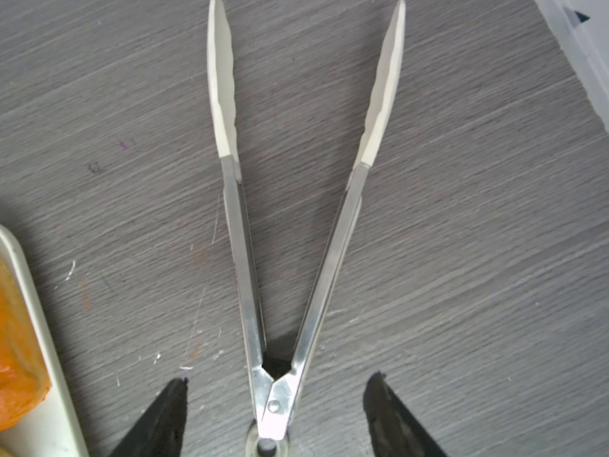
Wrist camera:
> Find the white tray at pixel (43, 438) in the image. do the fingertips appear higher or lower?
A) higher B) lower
A
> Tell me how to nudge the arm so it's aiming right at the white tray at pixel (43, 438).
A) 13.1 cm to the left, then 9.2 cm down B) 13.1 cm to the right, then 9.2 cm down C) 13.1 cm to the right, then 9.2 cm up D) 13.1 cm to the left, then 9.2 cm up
A
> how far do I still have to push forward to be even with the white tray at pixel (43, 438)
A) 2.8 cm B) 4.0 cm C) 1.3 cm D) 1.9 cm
B
